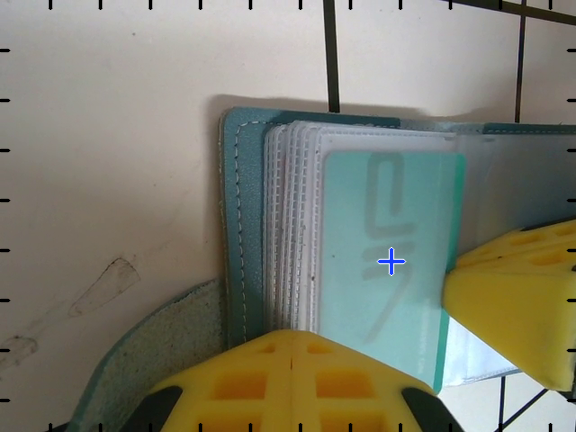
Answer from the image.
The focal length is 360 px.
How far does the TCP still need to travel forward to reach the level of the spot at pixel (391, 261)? 2.0 cm
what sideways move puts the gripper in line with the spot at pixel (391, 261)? Right: 3.0 cm
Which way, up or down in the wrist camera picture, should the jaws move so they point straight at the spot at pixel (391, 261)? Up
